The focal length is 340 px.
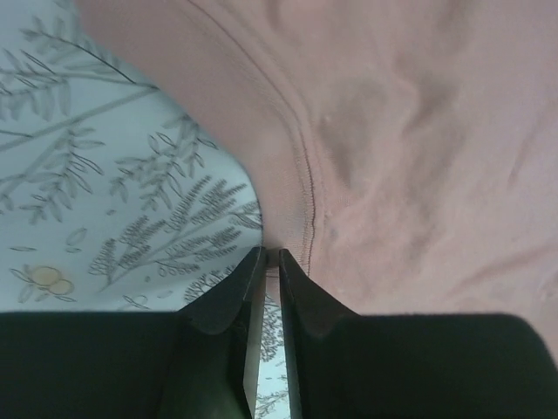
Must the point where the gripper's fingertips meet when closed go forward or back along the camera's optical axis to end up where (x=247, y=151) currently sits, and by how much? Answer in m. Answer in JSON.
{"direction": "back", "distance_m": 0.027}

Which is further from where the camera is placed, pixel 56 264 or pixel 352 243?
pixel 352 243

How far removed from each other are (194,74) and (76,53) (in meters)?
0.033

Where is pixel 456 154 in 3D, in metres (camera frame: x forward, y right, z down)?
(0.150, 0.081, -0.026)

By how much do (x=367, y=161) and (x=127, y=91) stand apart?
92mm

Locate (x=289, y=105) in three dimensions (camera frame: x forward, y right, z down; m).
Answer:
(0.118, 0.006, -0.037)

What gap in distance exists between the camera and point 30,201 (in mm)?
112

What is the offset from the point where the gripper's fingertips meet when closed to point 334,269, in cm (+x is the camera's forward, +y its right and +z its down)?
(1.9, 3.2, 1.0)

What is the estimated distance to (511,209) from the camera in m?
0.182

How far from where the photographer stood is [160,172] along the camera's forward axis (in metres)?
0.119

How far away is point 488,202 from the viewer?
173 millimetres

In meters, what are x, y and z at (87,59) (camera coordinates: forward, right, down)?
(0.095, -0.052, -0.043)

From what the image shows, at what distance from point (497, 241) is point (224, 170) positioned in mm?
165

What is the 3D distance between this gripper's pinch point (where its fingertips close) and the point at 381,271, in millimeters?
67

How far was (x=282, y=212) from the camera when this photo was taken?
140mm

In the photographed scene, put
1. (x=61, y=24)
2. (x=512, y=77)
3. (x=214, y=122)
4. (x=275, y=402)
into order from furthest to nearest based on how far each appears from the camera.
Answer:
(x=275, y=402)
(x=512, y=77)
(x=214, y=122)
(x=61, y=24)

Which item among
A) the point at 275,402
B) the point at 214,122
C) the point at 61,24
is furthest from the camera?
the point at 275,402

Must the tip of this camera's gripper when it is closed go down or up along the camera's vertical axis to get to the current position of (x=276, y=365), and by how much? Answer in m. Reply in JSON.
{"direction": "down", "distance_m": 0.072}

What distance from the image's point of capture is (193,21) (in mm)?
97

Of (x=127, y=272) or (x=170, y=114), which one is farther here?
(x=127, y=272)

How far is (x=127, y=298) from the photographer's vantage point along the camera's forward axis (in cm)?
14.4

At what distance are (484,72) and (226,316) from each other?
0.134m

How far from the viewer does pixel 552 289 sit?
240 mm

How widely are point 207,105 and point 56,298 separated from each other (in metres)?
0.098

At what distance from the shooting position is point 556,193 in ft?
0.607

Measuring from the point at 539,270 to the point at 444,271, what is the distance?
3.27 inches
